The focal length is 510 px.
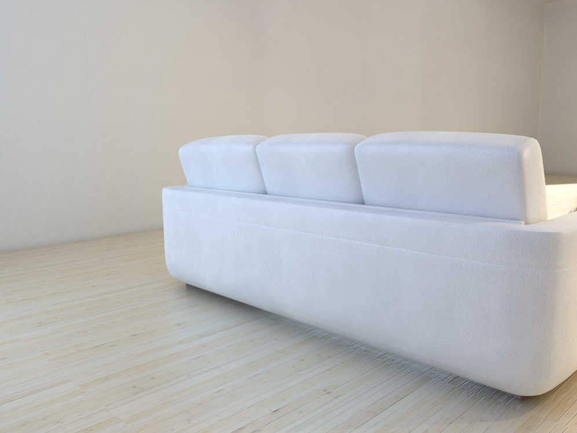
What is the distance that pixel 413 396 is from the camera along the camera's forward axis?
1679mm

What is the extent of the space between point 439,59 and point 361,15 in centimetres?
203

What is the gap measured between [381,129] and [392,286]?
18.6 feet

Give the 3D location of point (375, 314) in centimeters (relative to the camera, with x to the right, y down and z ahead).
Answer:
(32, 36, 188)

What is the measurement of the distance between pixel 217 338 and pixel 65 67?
300 centimetres

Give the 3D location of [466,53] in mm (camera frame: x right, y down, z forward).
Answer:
(3000, -2745, 8690)

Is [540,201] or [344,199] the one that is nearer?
[540,201]

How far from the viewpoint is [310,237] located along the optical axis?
2.08 meters

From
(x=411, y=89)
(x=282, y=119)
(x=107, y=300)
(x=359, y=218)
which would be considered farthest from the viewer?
(x=411, y=89)

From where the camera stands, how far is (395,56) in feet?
23.9

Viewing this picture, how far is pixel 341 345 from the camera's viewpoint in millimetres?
2098

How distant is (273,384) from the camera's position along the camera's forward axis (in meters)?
1.77

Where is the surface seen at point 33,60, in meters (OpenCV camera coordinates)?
(-1.97, -1.21, 3.96)

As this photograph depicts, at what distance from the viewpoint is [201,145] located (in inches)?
105

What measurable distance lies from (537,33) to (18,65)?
10.2m

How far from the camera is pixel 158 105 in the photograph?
475 centimetres

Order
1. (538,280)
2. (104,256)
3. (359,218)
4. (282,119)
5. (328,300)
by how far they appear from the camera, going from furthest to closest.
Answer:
(282,119)
(104,256)
(328,300)
(359,218)
(538,280)

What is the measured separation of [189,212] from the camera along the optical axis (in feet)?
8.80

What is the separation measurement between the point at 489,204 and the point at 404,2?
6470 mm

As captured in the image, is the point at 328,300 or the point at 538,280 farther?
the point at 328,300

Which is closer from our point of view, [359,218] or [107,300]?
[359,218]

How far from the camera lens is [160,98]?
4759 mm

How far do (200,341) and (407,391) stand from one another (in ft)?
2.90
